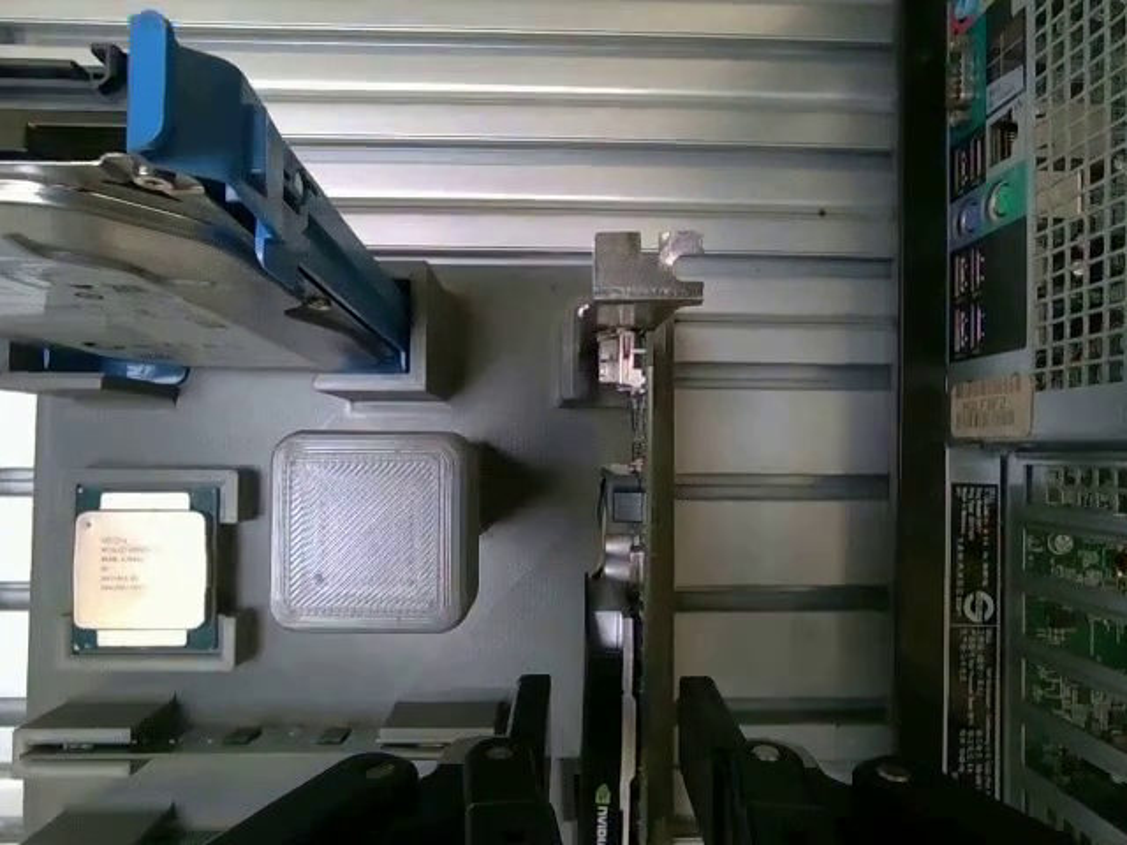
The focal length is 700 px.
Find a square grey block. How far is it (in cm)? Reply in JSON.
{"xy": [372, 529], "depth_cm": 9.6}
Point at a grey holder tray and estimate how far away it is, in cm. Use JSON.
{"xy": [509, 333], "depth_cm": 24.1}
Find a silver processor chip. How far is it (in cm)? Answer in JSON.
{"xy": [147, 567], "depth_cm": 21.9}
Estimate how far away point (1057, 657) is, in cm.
20.8
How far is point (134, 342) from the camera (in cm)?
18.8
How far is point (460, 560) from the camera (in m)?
0.10
